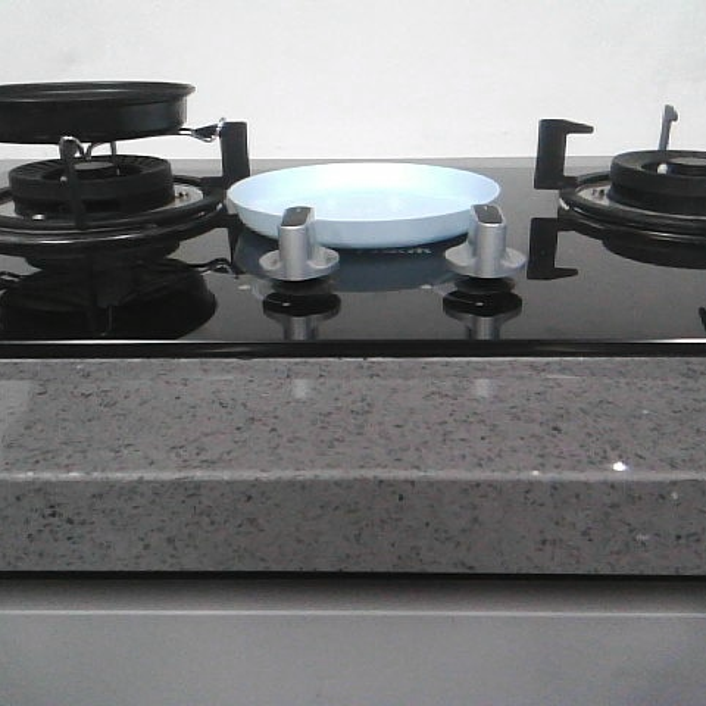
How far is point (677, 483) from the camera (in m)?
0.233
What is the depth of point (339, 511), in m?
0.237
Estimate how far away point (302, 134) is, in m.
0.781
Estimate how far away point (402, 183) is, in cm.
57.2
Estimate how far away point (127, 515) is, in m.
0.239
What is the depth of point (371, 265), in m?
0.427
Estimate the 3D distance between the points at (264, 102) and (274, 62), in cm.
4.1
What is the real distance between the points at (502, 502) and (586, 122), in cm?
63.6
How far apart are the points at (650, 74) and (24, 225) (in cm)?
62.4
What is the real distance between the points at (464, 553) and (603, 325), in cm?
65.9
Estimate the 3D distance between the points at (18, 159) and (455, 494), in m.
0.751
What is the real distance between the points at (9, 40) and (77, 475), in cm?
69.3
